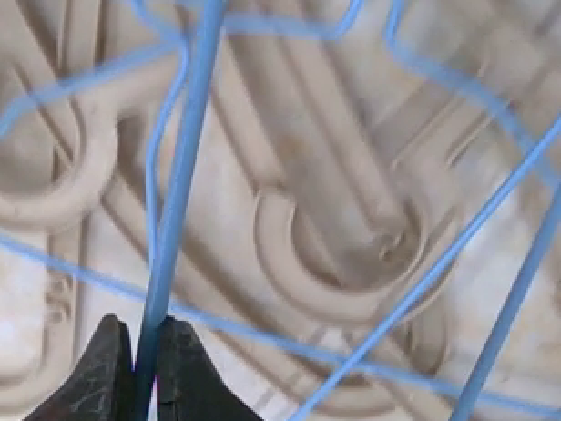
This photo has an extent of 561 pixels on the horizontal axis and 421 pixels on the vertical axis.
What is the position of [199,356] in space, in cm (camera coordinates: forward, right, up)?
(11.9, -1.3, -2.2)

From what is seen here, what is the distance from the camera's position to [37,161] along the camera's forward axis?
32.8 cm

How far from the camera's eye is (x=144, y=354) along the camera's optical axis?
12.1cm

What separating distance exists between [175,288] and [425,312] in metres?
0.10

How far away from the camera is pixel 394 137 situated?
319 millimetres

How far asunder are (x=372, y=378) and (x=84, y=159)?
15.4 centimetres

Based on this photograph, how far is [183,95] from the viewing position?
1.044ft

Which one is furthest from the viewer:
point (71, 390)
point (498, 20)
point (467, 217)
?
point (467, 217)

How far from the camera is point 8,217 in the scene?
1.046 ft

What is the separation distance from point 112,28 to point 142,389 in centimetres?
23.7

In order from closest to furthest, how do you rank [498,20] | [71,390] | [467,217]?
1. [71,390]
2. [498,20]
3. [467,217]

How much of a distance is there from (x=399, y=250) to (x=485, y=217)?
0.04 metres

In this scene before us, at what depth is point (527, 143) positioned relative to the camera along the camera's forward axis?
31.7 centimetres

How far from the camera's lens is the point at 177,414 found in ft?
0.31

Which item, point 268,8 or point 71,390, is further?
point 268,8

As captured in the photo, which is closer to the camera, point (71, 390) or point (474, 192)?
point (71, 390)

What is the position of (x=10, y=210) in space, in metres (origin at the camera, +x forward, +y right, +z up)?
(0.318, -0.113, 0.000)

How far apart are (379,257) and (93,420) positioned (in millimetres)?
249

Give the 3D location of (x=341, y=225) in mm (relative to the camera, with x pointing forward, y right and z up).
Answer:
(329, 24, -6)

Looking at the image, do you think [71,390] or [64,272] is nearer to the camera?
[71,390]

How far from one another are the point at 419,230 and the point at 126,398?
242 mm

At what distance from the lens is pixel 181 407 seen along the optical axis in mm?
96

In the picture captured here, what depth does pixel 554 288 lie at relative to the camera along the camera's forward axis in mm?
332
